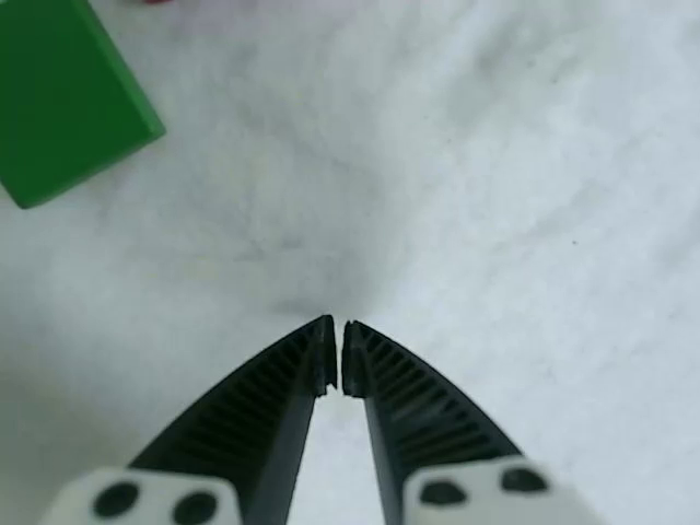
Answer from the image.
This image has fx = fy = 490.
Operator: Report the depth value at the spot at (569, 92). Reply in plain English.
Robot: 11.5 cm or so.
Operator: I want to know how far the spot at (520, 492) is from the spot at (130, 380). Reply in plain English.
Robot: Somewhere around 10.1 cm.
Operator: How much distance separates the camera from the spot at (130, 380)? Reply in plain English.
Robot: That's 12.8 cm.
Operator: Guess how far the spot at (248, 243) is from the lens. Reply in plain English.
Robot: 12.0 cm from the camera.
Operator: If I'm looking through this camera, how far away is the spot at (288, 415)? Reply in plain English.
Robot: 9.4 cm.
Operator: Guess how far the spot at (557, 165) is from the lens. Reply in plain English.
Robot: It's 11.9 cm away.
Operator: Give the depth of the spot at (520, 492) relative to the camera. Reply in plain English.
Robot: I'd say 7.0 cm.
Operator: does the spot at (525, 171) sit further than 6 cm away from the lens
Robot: yes
